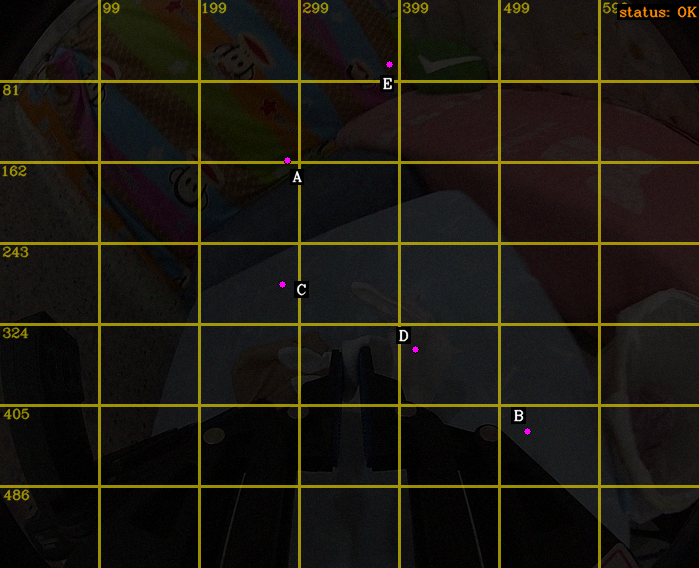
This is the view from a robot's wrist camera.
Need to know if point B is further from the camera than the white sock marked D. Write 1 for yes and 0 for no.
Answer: 1
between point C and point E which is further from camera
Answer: Point E.
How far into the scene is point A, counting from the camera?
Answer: 90.4 cm.
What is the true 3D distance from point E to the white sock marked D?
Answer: 120.7 cm.
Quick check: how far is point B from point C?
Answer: 43.1 cm.
